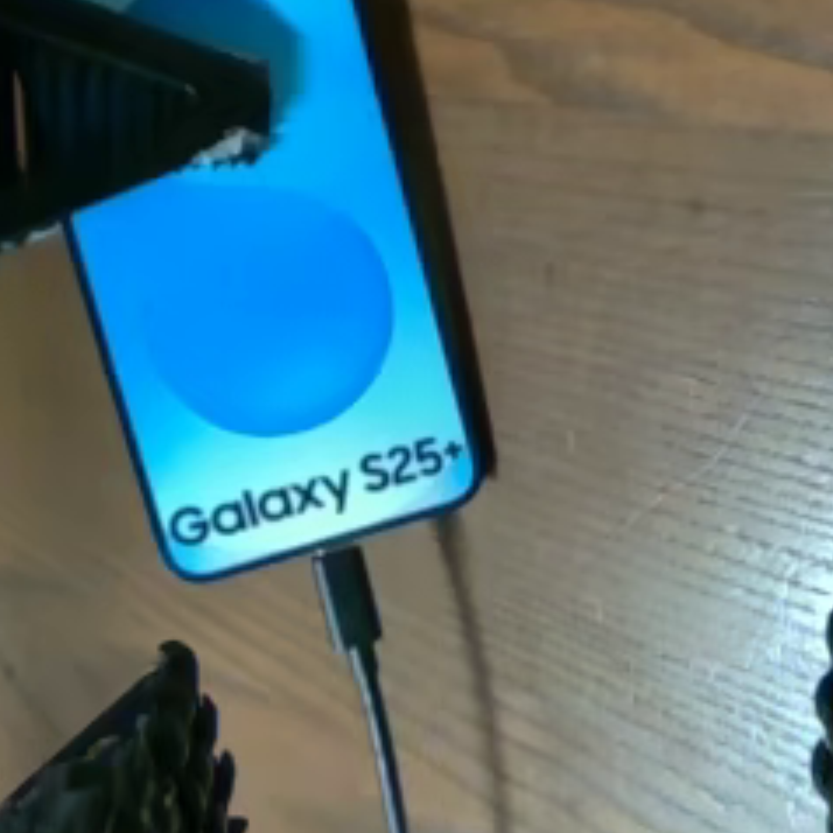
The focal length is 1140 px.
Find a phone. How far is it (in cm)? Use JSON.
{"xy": [257, 278], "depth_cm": 24.9}
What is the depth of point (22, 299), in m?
0.381
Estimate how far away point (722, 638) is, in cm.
23.6
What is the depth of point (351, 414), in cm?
25.6
